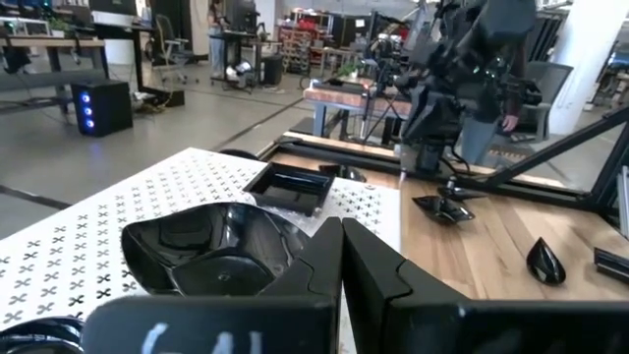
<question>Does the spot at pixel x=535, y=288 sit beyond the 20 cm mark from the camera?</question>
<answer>yes</answer>
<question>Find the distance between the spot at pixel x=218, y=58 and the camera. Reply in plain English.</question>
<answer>From the viewpoint of this photo, the spot at pixel x=218, y=58 is 608 cm away.</answer>
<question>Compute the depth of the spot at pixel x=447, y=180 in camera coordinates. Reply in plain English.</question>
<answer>From the look of it, the spot at pixel x=447, y=180 is 75 cm from the camera.</answer>
